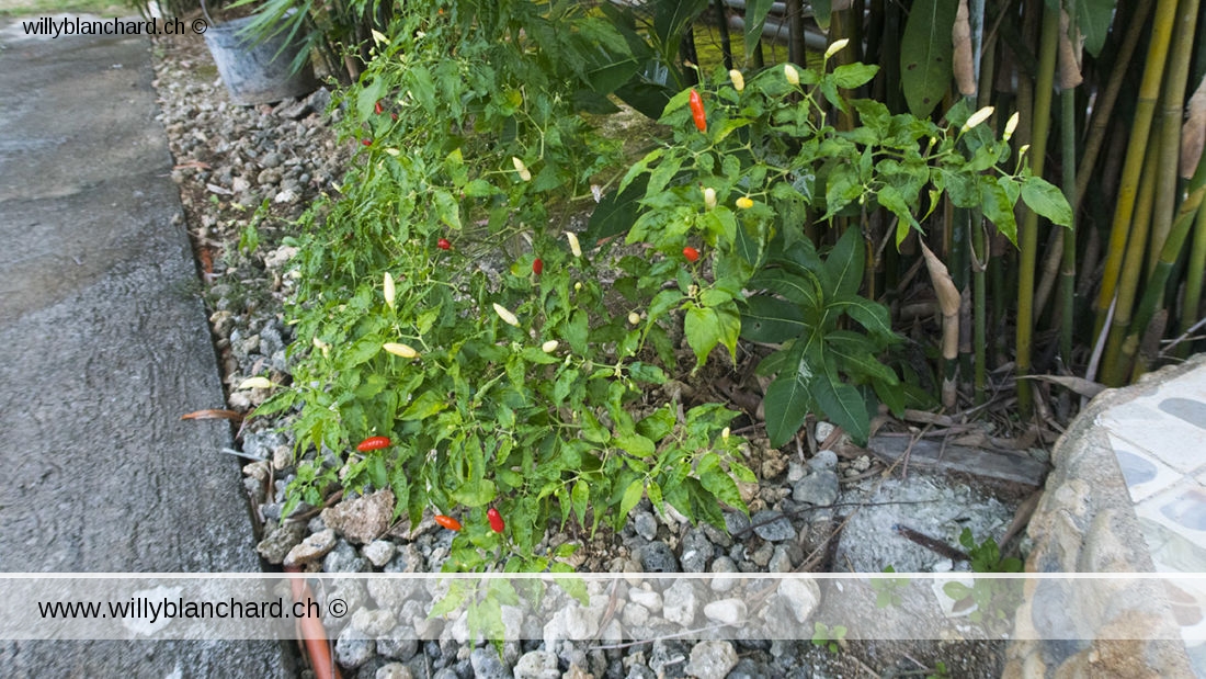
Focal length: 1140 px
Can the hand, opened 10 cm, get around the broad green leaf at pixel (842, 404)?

Yes.

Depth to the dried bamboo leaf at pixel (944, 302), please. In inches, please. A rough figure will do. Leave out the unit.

59

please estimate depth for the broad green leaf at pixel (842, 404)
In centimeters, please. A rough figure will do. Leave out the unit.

151

